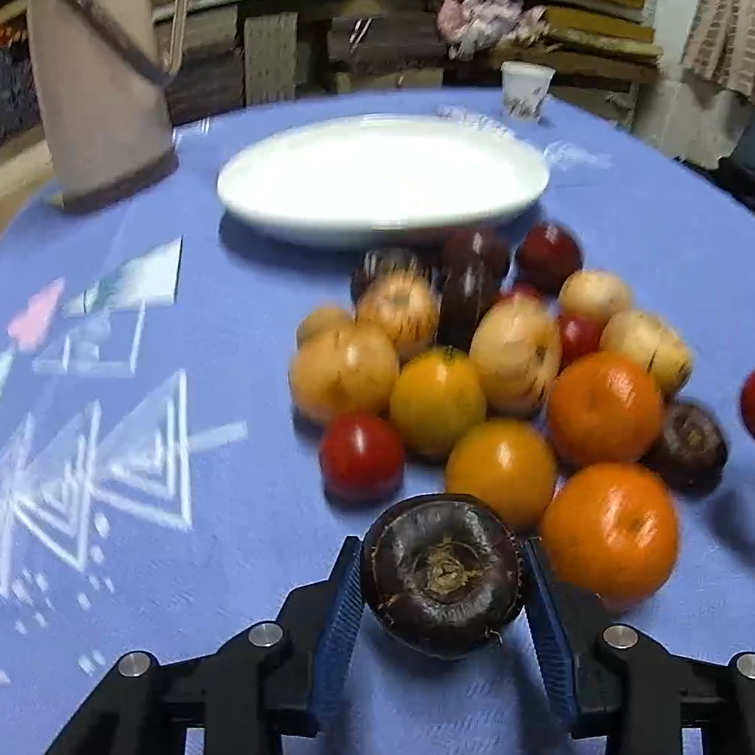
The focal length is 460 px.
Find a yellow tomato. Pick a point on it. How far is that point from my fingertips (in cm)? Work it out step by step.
Where the fingertips would meet: pixel (444, 553), depth ≈ 13.1 cm
Yellow tomato: pixel (436, 402), depth ≈ 16.2 cm
Ahead = object depth - fingertip depth = 16.2 - 13.1 = 3.1 cm
Right of the fingertips ≈ -0.3 cm
Down from the fingertips ≈ -4.6 cm
Straight-line distance = √(ahead² + right² + down²) = √(3.1² + (-0.3)² + (-4.6)²) = 5.6 cm
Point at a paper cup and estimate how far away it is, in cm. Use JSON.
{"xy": [523, 81], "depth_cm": 47.5}
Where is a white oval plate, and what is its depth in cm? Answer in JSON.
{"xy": [350, 181], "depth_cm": 33.8}
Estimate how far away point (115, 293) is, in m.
0.247
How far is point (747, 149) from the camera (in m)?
1.017
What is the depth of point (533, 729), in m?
0.120
